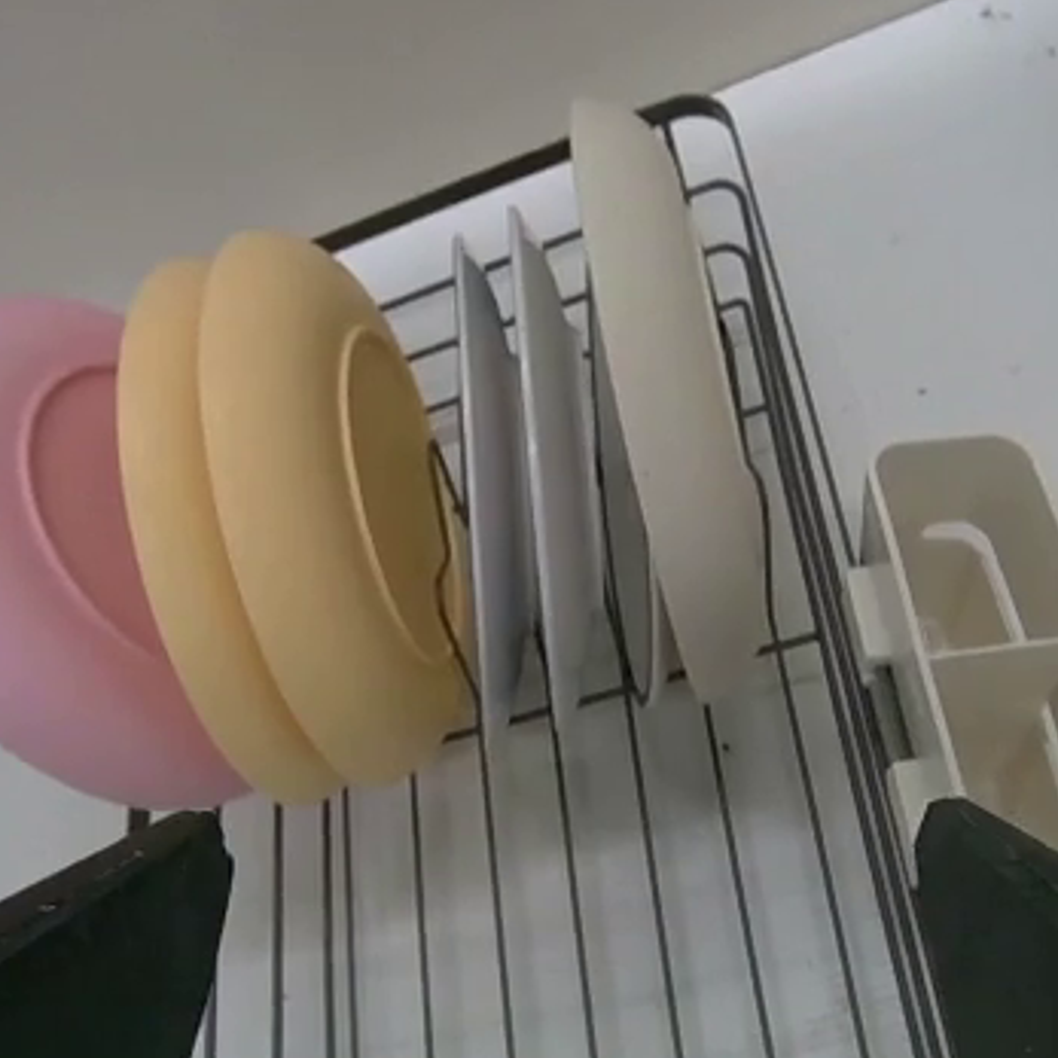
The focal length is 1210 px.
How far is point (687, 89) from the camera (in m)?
0.611
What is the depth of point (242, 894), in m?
0.503
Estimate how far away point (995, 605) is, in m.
0.322
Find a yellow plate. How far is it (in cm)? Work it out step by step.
Pixel: (346, 544)
Edge pixels: (254, 233), (410, 769)
Span in pixels = √((410 − 254)² + (769 − 233)²) = 558 px
Real span ≈ 17.6 cm
Distance from the camera = focal length × real span ÷ span in pixels = 1210 × 17.6 ÷ 558 = 38.2 cm
